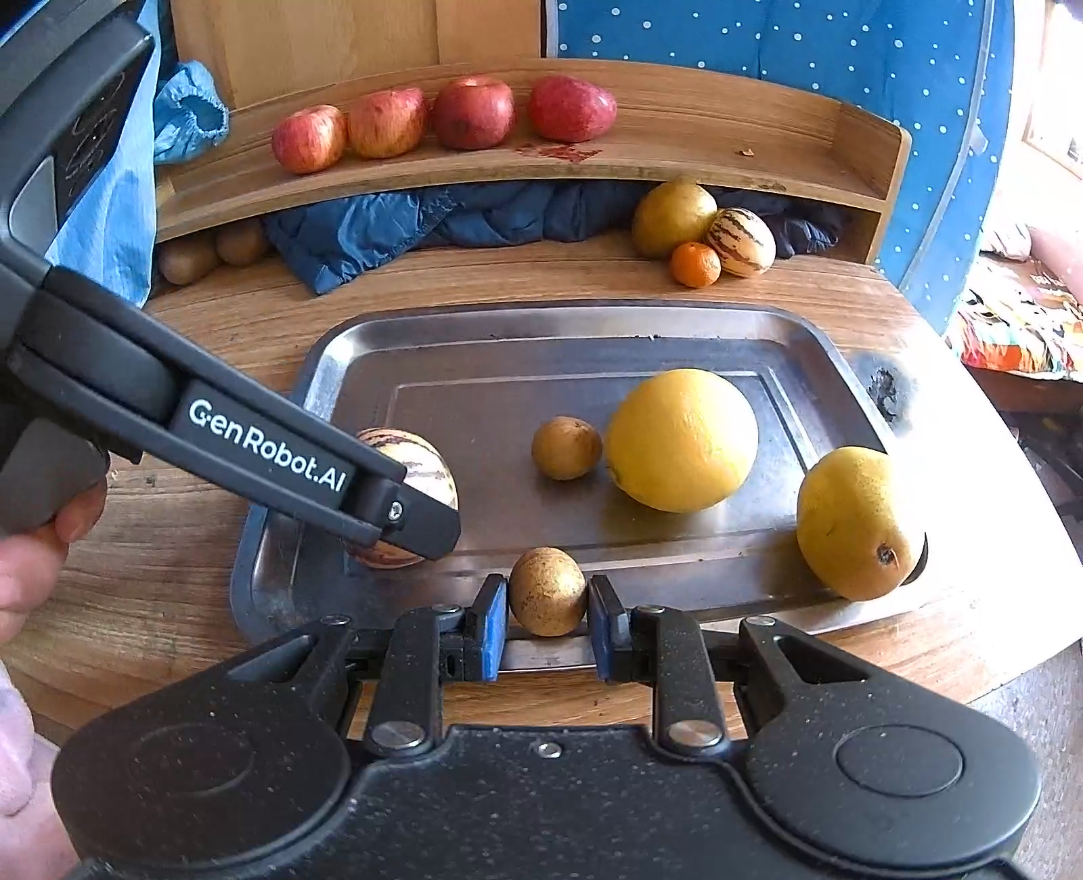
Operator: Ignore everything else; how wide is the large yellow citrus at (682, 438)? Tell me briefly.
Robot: 0.056 meters or so.
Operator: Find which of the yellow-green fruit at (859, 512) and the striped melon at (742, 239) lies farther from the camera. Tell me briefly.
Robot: The striped melon is farther.
